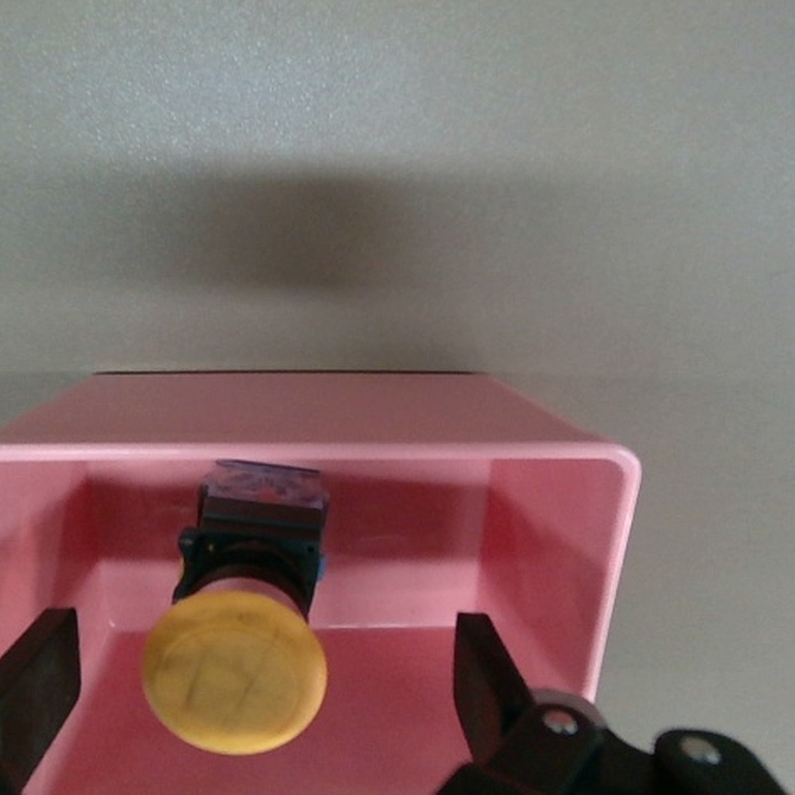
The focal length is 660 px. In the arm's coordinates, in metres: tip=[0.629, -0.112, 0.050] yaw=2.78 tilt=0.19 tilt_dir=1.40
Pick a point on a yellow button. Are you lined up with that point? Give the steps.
Yellow button: at (237, 667)
Spot straight below the gripper: (273, 630)
Offset right in the image ≈ -0.006 m
Offset up in the image ≈ 0.015 m, after correcting for the viewing angle (in raw pixels, the point is below the landing spot)
Image right, in the arm's axes = (cos(yaw), sin(yaw)) = (cos(2.78), sin(2.78)) = (-0.935, 0.354)
Image up, in the arm's axes = (-sin(yaw), cos(yaw)) = (-0.354, -0.935)
Move = offset right × image right + offset up × image up = -0.006 × (-0.935, 0.354) + 0.015 × (-0.354, -0.935) = (0.000, -0.016) m
New position = tip + move = (0.629, -0.112) + (0.000, -0.016) = (0.629, -0.128) m
Length of the move = √(0.000² + (-0.016)²) = 0.016 m
Lined up (within 0.02 m)? 0.016 < 0.02, so yes
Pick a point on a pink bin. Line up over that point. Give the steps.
Pink bin: at (279, 432)
Spot straight below the gripper: (273, 630)
Offset right in the image ≈ 0.003 m
Offset up in the image ≈ 0.056 m
Image right, in the arm's axes = (cos(yaw), sin(yaw)) = (cos(2.78), sin(2.78)) = (-0.935, 0.354)
Image up, in the arm's axes = (-sin(yaw), cos(yaw)) = (-0.354, -0.935)
Move = offset right × image right + offset up × image up = 0.003 × (-0.935, 0.354) + 0.056 × (-0.354, -0.935) = (-0.023, -0.051) m
New position = tip + move = (0.629, -0.112) + (-0.023, -0.051) = (0.606, -0.163) m
Length of the move = √((-0.023)² + (-0.051)²) = 0.056 m
Already lined up (within 0.02 m)? 0.056 ≥ 0.02, so no
